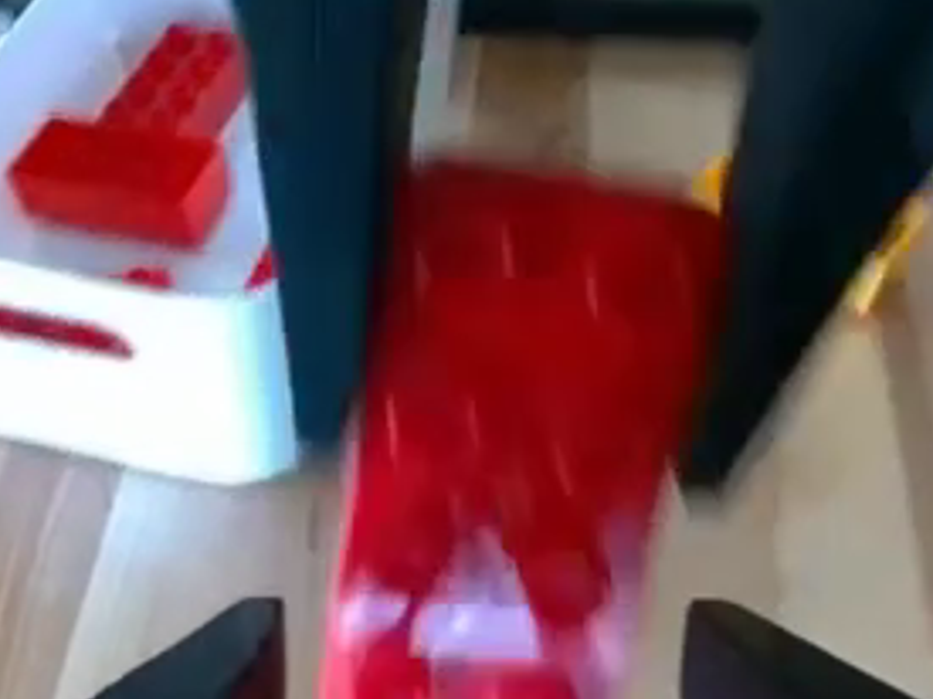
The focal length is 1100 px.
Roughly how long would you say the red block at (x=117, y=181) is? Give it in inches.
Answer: Roughly 2.6 in
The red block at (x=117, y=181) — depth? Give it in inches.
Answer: Roughly 13.7 in
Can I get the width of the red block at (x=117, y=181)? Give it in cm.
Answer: Roughly 3.5 cm
